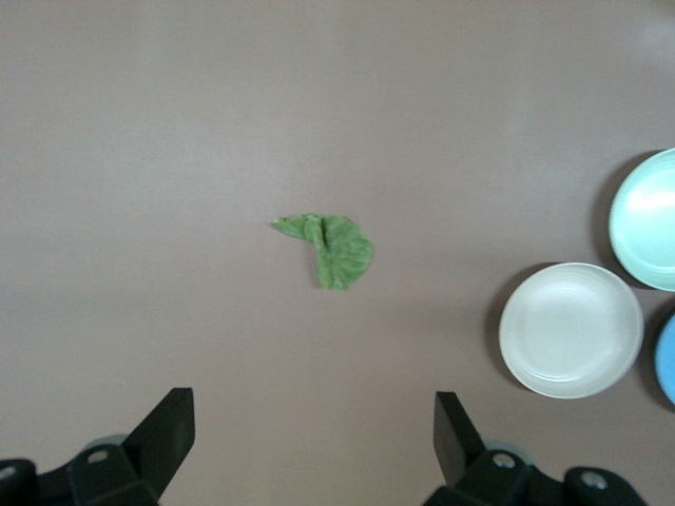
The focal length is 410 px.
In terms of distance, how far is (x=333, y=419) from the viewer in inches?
24.42

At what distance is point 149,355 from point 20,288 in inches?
8.51

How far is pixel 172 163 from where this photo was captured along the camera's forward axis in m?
0.582

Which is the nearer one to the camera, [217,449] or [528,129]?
[528,129]

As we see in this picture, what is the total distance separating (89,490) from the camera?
0.091 m

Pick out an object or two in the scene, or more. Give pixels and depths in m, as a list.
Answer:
- lettuce (329, 248): 0.584 m

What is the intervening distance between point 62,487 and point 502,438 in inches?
25.40

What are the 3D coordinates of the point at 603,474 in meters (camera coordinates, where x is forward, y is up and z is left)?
(0.096, -0.052, -0.062)

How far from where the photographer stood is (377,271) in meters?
0.594

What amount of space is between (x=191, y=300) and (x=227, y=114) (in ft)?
0.900

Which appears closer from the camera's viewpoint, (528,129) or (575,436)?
(528,129)

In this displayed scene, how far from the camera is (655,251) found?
57.1 cm

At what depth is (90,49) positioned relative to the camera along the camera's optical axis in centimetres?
56.6

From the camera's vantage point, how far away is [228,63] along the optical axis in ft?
1.853

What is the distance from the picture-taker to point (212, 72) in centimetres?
56.7

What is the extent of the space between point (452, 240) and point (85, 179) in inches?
21.13

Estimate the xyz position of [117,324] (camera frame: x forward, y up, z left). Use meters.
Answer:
(0.610, -0.100, 0.335)
